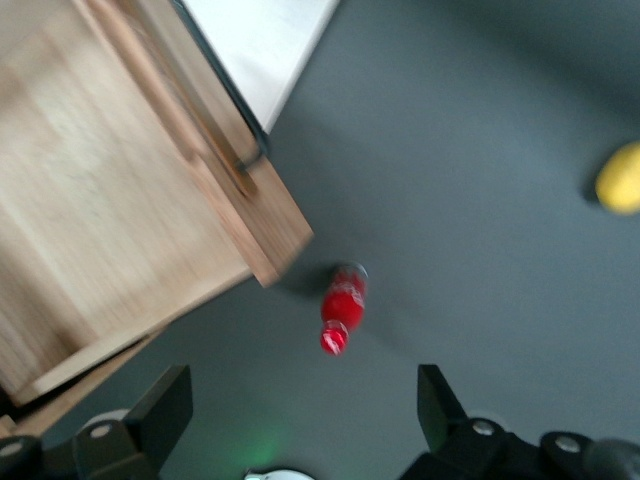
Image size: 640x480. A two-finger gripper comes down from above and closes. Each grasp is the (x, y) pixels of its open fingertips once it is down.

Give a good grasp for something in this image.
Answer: [[303, 318], [370, 332]]

